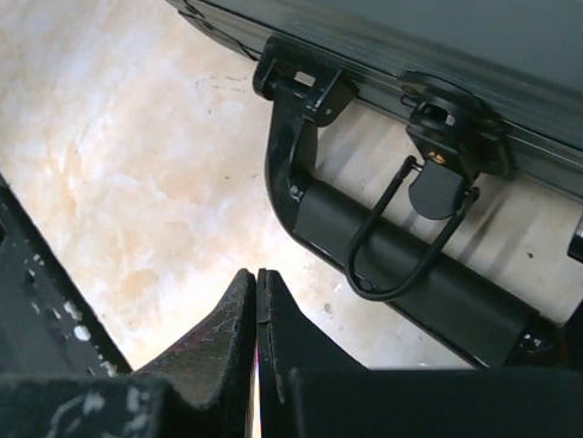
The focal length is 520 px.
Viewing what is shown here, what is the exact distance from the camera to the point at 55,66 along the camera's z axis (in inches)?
13.33

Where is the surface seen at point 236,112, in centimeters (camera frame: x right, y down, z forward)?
(-2.7, -5.2, 25.1)

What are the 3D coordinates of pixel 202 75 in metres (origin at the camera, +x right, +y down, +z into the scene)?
(-0.047, -0.076, 0.269)

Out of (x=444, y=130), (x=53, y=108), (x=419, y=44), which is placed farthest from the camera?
(x=53, y=108)

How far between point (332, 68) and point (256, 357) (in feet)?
0.374

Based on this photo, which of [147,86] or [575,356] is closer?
[575,356]

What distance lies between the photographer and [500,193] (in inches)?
7.16

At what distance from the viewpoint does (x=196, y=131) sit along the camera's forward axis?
261mm

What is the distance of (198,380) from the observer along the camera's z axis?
73 millimetres

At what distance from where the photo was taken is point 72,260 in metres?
0.283

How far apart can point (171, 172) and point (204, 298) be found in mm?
70

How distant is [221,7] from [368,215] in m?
0.093

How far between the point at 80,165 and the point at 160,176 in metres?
0.067

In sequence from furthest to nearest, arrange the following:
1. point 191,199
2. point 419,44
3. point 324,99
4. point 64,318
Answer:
point 64,318, point 191,199, point 324,99, point 419,44

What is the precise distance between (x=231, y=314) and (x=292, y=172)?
0.099m

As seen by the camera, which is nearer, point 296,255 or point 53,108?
point 296,255

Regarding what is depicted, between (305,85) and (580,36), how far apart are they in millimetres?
108

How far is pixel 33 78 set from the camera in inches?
13.71

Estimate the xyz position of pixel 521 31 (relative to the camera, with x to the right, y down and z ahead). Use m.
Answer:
(0.043, -0.035, 0.096)

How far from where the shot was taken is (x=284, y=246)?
0.721 feet

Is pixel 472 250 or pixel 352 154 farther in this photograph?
pixel 352 154

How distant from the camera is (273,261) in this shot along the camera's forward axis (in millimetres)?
221

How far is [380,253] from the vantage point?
0.574ft
